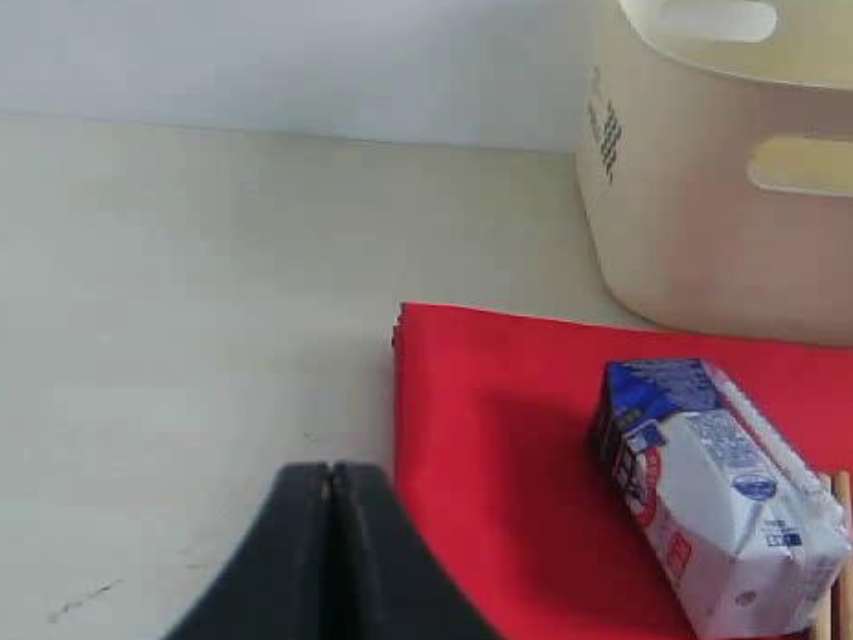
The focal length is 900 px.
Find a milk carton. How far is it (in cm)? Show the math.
Position in the image: (747, 532)
Endpoints: (644, 530), (791, 449)
Size in the image = √((791 − 644)² + (530 − 449)²) = 168 px
Actual size ≈ 5.9 cm
Distance from the camera = focal length × actual size ÷ size in the image = 900 × 5.9 ÷ 168 = 31.6 cm
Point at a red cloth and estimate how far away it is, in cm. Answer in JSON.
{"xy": [506, 495], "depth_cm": 36.7}
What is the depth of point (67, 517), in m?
0.363
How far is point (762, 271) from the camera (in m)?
0.447
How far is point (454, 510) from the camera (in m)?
0.355
